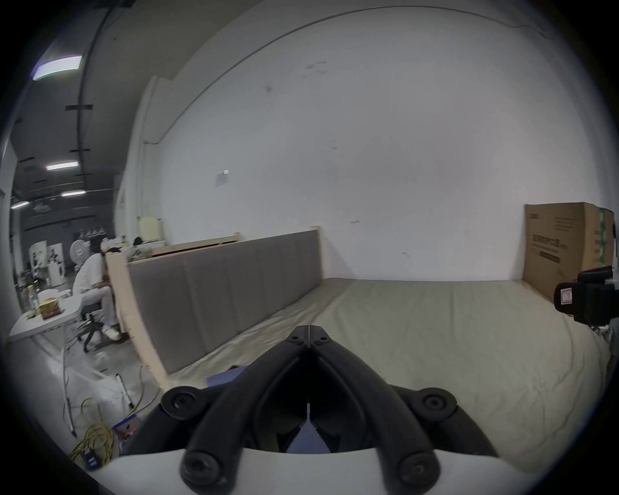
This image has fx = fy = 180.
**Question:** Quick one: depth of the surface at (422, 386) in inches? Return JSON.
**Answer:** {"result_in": 12.0}

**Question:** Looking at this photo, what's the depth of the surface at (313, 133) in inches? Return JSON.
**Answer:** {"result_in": 48.3}

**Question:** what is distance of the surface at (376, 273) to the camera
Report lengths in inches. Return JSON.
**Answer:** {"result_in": 46.9}

